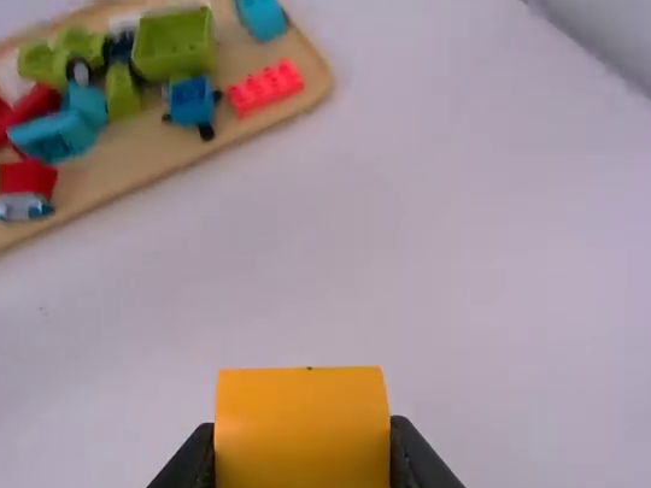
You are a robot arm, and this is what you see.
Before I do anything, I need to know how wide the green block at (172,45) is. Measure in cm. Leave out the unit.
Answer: 7.0
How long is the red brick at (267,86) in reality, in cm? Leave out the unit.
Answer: 6.6
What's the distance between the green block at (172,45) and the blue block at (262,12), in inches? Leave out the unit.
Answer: 3.5
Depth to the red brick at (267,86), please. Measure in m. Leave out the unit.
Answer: 0.407
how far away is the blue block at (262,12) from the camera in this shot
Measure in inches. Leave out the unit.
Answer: 17.1
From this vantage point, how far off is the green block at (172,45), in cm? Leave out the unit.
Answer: 42.2
